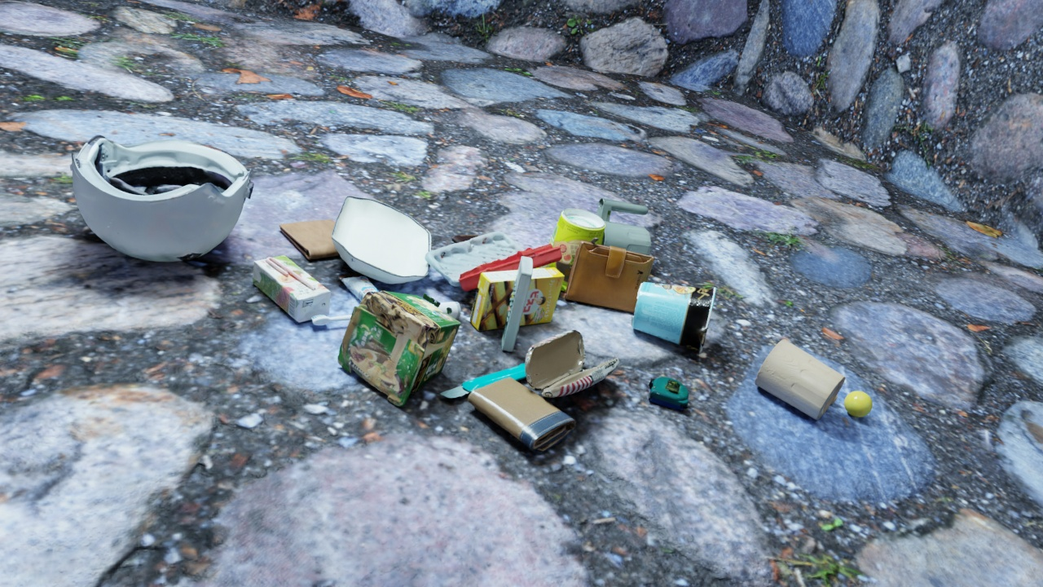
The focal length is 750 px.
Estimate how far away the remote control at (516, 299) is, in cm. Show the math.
Edges: (528, 257), (507, 351)
Real size across the view ~ 14.0 cm
Size in pixels = sqrt((528 - 507)**2 + (351 - 257)**2) = 96 px
Distance = focal length * real size / size in pixels = 750 * 14.0 / 96 = 109.4 cm
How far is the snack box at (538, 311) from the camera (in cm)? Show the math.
Edges: (472, 304), (559, 296)
Real size across the view ~ 13.4 cm
Size in pixels = sqrt((559 - 472)**2 + (304 - 296)**2) = 87 px
Distance = focal length * real size / size in pixels = 750 * 13.4 / 87 = 115.5 cm
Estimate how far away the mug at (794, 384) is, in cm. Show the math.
Edges: (765, 358), (834, 402)
Real size across the view ~ 12.5 cm
Size in pixels = sqrt((834 - 765)**2 + (402 - 358)**2) = 82 px
Distance = focal length * real size / size in pixels = 750 * 12.5 / 82 = 114.3 cm
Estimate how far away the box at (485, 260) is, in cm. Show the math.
Edges: (448, 282), (556, 246)
Real size across the view ~ 18.8 cm
Size in pixels = sqrt((556 - 448)**2 + (282 - 246)**2) = 114 px
Distance = focal length * real size / size in pixels = 750 * 18.8 / 114 = 123.7 cm
